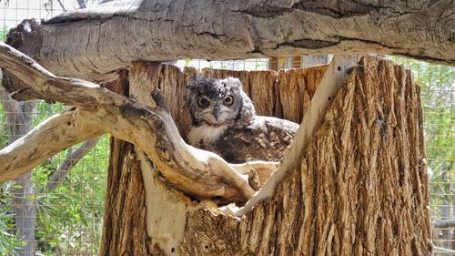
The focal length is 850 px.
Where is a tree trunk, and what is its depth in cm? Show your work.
Pixel: (314, 191)
Edge pixels: (106, 208), (423, 156)
Size in the image = sqrt((423 - 106)**2 + (208 - 156)**2) = 321 px
Real size ~ 73.0 cm
Depth = focal length * real size / size in the image = 850 * 73.0 / 321 = 193.3 cm
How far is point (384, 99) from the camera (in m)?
1.979
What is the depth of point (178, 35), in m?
1.845
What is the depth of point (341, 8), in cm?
153.8
